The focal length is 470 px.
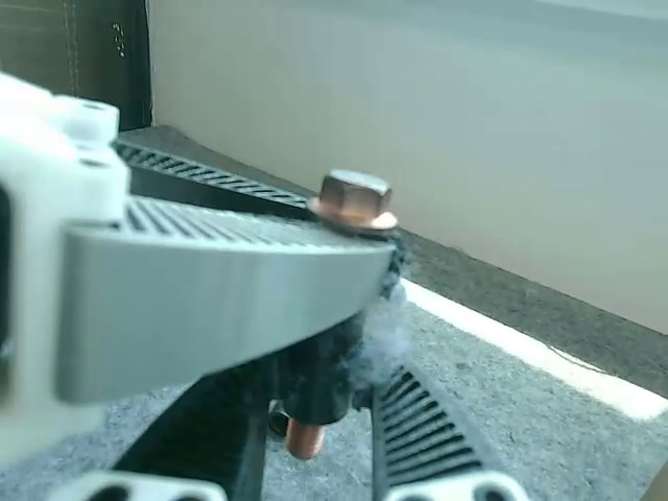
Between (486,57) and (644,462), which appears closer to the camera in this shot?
(644,462)

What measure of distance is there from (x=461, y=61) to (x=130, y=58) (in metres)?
0.508

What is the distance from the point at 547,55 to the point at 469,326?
9.49 inches

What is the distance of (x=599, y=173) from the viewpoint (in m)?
0.413

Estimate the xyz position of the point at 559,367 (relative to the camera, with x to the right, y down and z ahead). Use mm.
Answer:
(162, 89, 358)

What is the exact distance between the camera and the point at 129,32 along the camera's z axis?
2.250 feet

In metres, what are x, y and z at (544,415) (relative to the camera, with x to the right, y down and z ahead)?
(0.130, 0.108, 0.311)

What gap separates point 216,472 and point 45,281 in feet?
0.154

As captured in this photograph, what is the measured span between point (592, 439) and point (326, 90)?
17.16 inches

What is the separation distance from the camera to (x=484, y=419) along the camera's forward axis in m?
0.301

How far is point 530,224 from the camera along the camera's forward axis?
0.462m

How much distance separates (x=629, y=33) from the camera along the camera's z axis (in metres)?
0.366

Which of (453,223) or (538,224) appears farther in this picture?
(453,223)

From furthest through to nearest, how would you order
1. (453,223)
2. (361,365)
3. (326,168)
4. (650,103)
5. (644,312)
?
1. (326,168)
2. (453,223)
3. (644,312)
4. (650,103)
5. (361,365)

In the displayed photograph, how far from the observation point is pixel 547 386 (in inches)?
13.27

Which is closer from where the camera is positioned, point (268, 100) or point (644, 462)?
point (644, 462)

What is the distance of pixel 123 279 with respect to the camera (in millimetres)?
51

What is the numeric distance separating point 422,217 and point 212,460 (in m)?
0.467

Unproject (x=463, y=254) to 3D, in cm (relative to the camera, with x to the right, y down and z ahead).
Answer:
(12.7, 0.3, 50.6)

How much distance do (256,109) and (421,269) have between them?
1.065ft

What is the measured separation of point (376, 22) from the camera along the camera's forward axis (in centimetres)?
48.6

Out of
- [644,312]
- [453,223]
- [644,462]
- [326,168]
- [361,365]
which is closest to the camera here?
[361,365]

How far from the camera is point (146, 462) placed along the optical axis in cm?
7.6
